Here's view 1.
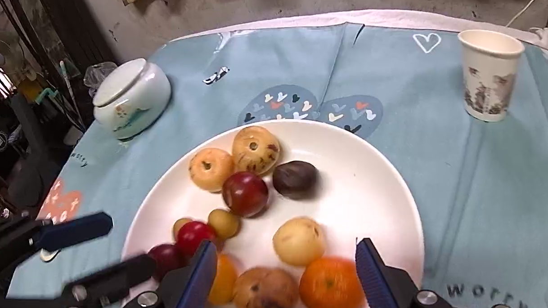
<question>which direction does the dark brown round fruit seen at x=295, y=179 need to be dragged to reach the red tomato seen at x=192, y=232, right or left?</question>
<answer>left</answer>
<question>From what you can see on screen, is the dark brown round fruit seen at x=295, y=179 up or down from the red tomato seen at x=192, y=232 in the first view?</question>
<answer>up</answer>
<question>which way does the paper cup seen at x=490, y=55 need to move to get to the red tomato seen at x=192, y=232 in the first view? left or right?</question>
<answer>left</answer>
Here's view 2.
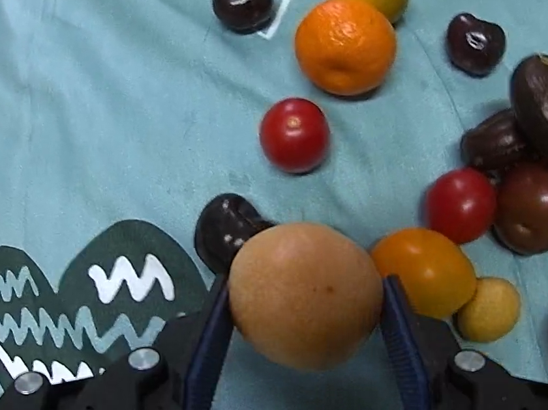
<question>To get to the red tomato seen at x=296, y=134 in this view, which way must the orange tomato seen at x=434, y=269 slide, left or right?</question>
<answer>left</answer>
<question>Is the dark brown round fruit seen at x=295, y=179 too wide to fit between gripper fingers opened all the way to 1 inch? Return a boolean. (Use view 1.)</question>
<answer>true</answer>
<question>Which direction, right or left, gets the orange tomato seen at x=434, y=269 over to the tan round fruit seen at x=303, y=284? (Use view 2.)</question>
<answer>left</answer>
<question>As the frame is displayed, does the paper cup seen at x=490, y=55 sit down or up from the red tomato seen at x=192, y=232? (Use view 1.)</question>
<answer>up</answer>
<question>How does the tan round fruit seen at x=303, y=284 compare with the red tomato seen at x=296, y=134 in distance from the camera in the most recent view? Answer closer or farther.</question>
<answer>closer</answer>
